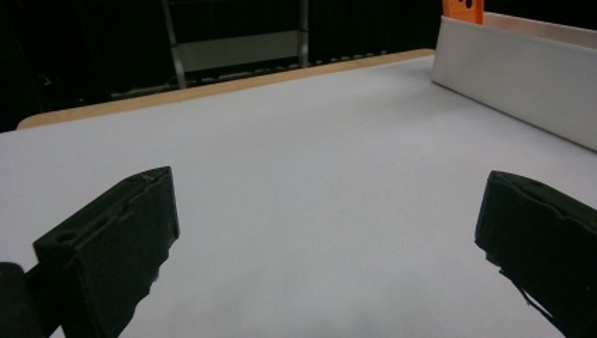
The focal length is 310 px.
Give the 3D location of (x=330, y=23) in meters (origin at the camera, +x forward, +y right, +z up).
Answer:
(2.368, 0.247, 1.136)

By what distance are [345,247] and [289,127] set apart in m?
0.182

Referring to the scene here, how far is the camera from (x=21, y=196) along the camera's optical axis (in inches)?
10.00

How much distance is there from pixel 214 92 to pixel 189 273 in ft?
1.173

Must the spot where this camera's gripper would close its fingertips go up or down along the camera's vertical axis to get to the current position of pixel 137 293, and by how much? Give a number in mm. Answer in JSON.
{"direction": "down", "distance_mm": 22}

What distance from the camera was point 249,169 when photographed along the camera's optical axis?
0.290 metres

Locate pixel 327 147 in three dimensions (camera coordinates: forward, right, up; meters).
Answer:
(0.325, 0.031, 0.024)

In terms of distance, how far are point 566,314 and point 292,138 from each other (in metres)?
0.287

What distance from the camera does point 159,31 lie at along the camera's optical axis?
6.019ft

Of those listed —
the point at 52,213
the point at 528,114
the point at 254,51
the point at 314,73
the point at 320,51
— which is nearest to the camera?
the point at 52,213

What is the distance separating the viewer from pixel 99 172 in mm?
284

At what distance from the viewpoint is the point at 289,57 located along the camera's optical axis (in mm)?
1891

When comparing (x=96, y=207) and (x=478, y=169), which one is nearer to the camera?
(x=96, y=207)

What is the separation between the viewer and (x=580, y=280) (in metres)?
0.063

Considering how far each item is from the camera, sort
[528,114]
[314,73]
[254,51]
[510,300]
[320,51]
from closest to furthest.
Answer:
[510,300], [528,114], [314,73], [254,51], [320,51]

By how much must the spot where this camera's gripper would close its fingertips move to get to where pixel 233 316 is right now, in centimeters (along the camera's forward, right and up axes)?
(6.2, -4.7, -7.7)

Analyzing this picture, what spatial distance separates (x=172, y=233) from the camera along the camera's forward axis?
0.284 feet

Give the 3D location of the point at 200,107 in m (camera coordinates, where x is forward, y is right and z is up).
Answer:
(0.401, -0.128, 0.081)

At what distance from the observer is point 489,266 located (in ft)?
0.672

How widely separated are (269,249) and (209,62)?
1693 mm

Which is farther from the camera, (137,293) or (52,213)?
(52,213)

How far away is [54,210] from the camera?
0.793 ft

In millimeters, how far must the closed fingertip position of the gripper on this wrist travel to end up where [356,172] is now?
182

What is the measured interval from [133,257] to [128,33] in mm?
2130

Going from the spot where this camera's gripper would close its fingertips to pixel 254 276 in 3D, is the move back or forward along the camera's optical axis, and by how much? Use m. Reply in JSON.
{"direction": "forward", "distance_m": 0.083}

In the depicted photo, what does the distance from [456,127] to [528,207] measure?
326mm

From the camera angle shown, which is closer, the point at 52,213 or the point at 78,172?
the point at 52,213
